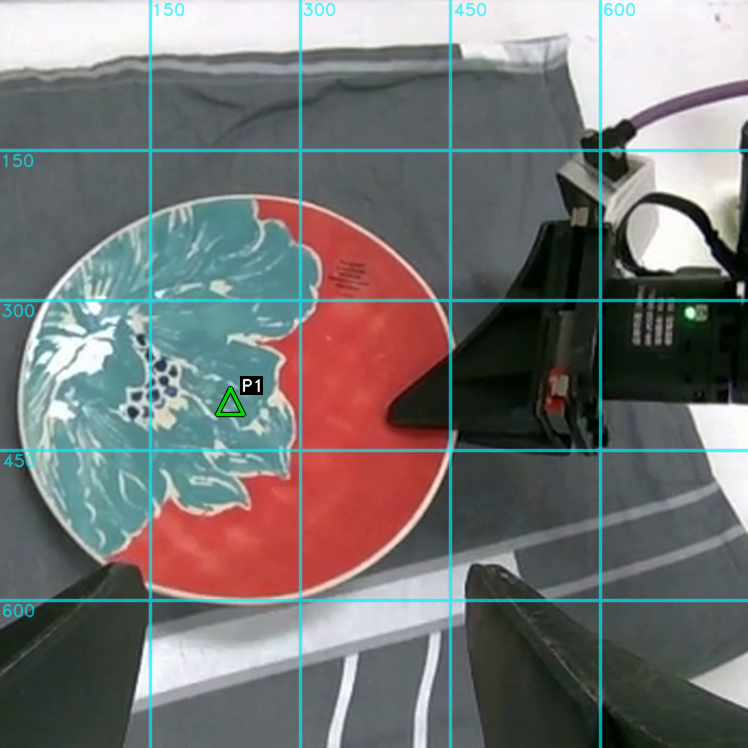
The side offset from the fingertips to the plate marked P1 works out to 4.6 cm left.
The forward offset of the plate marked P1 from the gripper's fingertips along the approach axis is 23.0 cm.
